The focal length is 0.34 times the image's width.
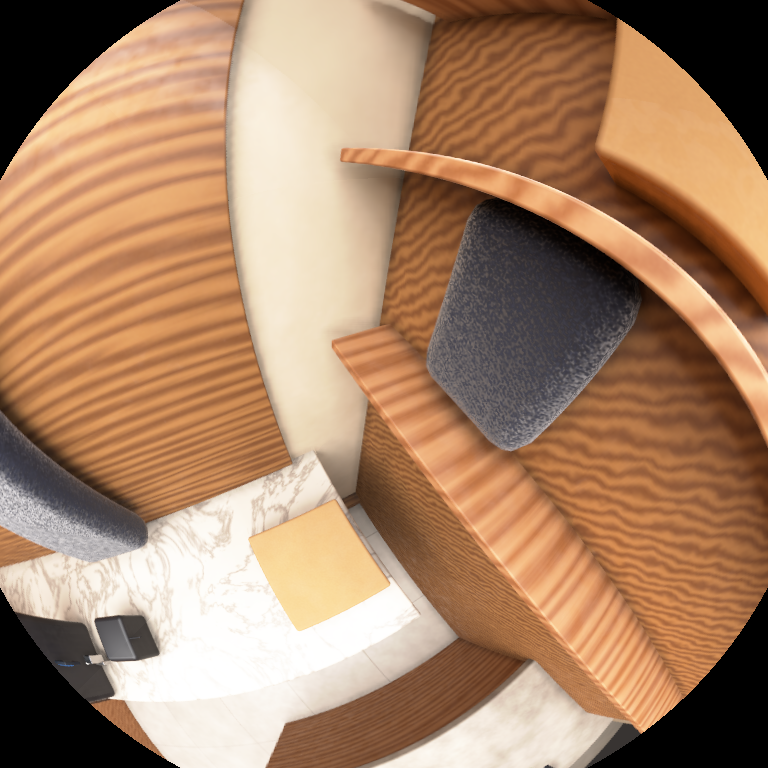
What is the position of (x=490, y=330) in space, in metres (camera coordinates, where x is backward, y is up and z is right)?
(-0.309, 0.068, 0.135)

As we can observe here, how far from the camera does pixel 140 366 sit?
341 millimetres

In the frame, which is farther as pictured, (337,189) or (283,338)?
(283,338)

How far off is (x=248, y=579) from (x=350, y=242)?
1.014 metres

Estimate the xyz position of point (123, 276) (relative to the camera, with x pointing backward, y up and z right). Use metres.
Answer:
(-0.231, 0.163, -0.396)

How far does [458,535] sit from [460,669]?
43.14 inches

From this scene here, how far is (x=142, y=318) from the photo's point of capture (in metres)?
0.296

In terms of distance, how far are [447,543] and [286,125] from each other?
1179 mm

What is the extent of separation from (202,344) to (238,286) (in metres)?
0.134

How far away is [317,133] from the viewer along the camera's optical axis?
27.0 cm

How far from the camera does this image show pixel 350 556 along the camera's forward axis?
2.134ft

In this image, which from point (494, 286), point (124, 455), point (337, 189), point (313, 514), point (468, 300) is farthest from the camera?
point (313, 514)

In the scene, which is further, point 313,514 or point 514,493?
point 313,514

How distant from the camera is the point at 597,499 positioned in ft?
0.962

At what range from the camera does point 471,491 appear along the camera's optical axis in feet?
1.269

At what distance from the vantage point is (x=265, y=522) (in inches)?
29.98

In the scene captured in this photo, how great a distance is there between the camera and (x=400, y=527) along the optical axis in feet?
3.907

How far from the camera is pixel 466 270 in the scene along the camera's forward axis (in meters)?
0.304

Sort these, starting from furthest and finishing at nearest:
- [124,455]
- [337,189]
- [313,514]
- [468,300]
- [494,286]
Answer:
[313,514]
[124,455]
[337,189]
[468,300]
[494,286]

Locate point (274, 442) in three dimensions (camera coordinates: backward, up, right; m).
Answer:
(-0.764, -0.185, -0.346)

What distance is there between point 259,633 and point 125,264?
101.0 centimetres

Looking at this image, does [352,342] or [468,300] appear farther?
[352,342]

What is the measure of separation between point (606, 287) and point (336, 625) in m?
1.005
